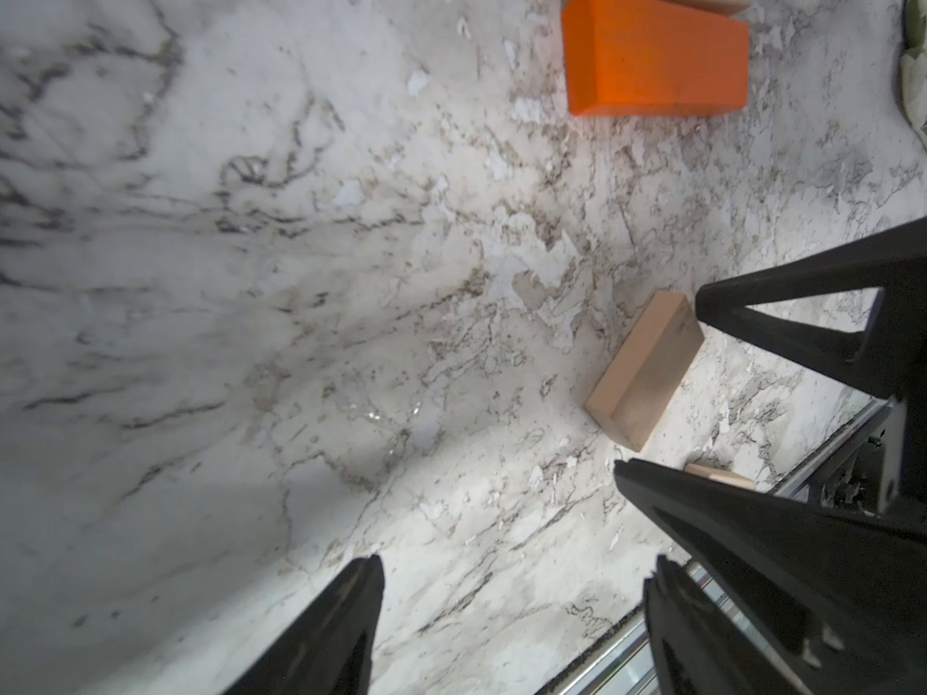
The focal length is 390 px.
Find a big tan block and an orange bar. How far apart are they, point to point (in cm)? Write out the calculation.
Big tan block: pixel (645, 372), depth ≈ 14.6 cm
Orange bar: pixel (657, 56), depth ≈ 12.8 cm
Gap across the image ≈ 9.8 cm
Depth gap = 14.6 - 12.8 = 1.8 cm
Straight-line distance = sqrt(gap across the image^2 + depth gap^2) = sqrt(9.8^2 + 1.8^2) = 10.0 cm
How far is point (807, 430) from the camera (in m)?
0.303
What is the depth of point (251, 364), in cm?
9.1
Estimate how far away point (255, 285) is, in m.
0.089
